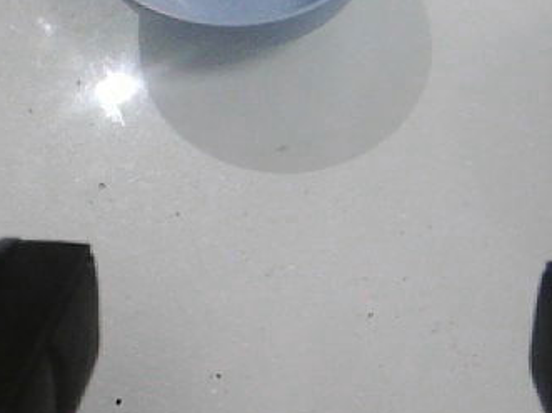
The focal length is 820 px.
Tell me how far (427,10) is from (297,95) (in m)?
0.077

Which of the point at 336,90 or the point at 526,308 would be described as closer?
the point at 526,308

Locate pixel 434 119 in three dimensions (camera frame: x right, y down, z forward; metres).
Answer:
(0.070, -0.039, 0.358)

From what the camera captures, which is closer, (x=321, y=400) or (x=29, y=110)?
(x=321, y=400)

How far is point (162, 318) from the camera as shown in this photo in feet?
1.093

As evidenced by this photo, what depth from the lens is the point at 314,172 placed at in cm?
35.2

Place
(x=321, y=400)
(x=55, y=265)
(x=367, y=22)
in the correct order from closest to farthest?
(x=55, y=265) < (x=321, y=400) < (x=367, y=22)

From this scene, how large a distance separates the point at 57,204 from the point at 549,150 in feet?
0.694

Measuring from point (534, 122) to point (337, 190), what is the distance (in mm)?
93

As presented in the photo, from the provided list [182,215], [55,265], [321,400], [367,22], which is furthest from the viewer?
[367,22]

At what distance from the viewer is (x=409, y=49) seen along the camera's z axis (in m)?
0.371

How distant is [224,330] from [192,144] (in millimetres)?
83

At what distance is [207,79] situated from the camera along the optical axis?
371mm

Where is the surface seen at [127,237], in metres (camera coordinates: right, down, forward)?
(-0.061, 0.012, 0.345)

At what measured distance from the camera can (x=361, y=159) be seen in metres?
0.353

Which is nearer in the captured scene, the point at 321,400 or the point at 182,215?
the point at 321,400

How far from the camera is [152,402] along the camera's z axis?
32.3 cm

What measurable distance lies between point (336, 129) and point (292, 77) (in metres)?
0.033

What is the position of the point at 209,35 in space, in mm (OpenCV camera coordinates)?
(-27, -68, 325)

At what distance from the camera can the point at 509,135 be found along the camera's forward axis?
35.3cm

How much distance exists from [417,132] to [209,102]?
94 mm

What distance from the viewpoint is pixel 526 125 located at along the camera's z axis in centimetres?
35.4

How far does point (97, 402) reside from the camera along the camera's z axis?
32.3 cm
